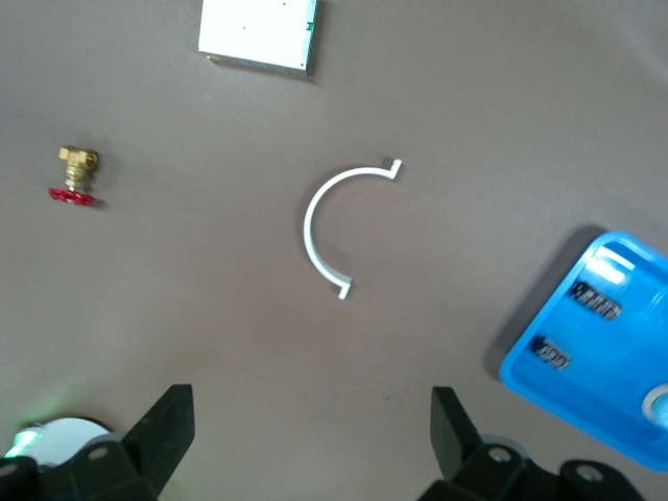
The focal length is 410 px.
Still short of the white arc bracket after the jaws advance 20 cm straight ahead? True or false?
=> true
